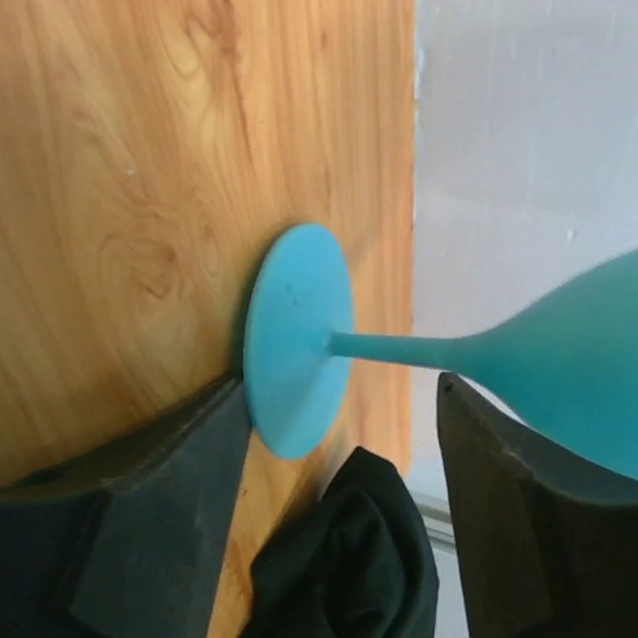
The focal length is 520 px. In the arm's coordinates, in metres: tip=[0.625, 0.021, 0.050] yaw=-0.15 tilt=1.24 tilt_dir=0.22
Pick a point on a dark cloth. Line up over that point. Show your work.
Dark cloth: at (348, 570)
Spot straight below the gripper: (275, 368)
Offset right in the picture ≈ 0.003 m
Offset up in the picture ≈ -0.091 m
Picture right, in the arm's axes = (cos(yaw), sin(yaw)) = (cos(-0.15), sin(-0.15)) = (0.989, -0.149)
Picture up, in the arm's axes = (-sin(yaw), cos(yaw)) = (0.149, 0.989)
Move = offset right × picture right + offset up × picture up = 0.003 × (0.989, -0.149) + (-0.091) × (0.149, 0.989) = (-0.011, -0.090) m
Goal = tip + move = (0.625, 0.021) + (-0.011, -0.090) = (0.614, -0.069) m
Distance to move = √((-0.011)² + (-0.090)²) = 0.091 m
Lined up before moving (within 0.02 m)? 0.091 ≥ 0.02, so no
